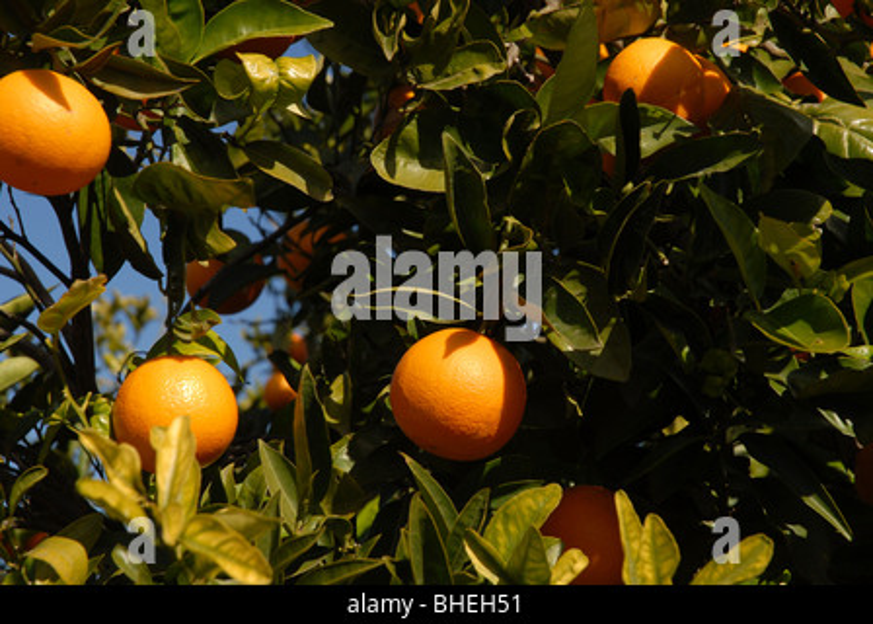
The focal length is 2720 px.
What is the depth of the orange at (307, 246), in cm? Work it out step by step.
Edge pixels: (342, 232), (291, 288)
Actual size ~ 5.8 cm
Size in the image = sqrt((342 - 291)**2 + (288 - 232)**2) = 76 px
Depth = focal length * actual size / size in the image = 2720 * 5.8 / 76 = 207.6 cm
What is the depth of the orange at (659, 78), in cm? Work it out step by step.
Edge pixels: (603, 79), (703, 78)
Actual size ~ 6.3 cm
Size in the image = sqrt((703 - 603)**2 + (79 - 78)**2) = 100 px
Depth = focal length * actual size / size in the image = 2720 * 6.3 / 100 = 171.4 cm
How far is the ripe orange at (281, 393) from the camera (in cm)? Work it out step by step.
Edge pixels: (270, 375), (289, 404)
Actual size ~ 2.7 cm
Size in the image = sqrt((289 - 270)**2 + (404 - 375)**2) = 35 px
Depth = focal length * actual size / size in the image = 2720 * 2.7 / 35 = 209.8 cm
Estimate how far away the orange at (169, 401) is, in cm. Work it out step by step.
Edge pixels: (112, 414), (238, 414)
Actual size ~ 7.7 cm
Size in the image = 238 - 112 = 126 px
Depth = focal length * actual size / size in the image = 2720 * 7.7 / 126 = 166.2 cm
